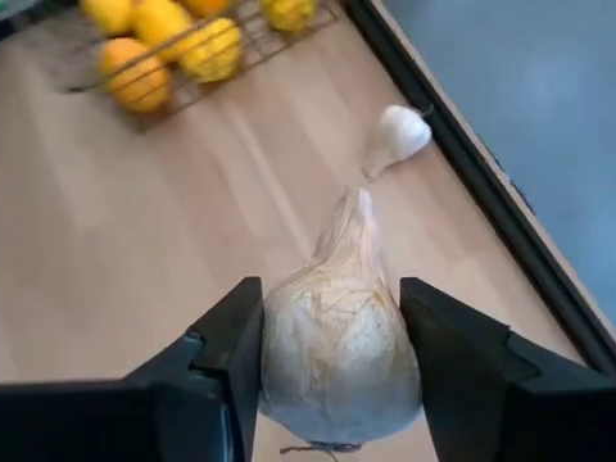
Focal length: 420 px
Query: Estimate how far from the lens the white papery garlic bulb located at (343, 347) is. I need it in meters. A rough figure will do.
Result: Around 0.09 meters
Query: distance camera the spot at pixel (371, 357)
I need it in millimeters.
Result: Around 86 millimeters
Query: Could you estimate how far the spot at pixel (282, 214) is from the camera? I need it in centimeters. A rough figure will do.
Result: Around 37 centimeters
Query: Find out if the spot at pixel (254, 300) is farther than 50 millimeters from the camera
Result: Yes
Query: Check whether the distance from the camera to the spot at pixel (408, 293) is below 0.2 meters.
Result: Yes
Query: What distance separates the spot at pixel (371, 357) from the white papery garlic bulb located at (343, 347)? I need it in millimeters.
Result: Around 6 millimeters
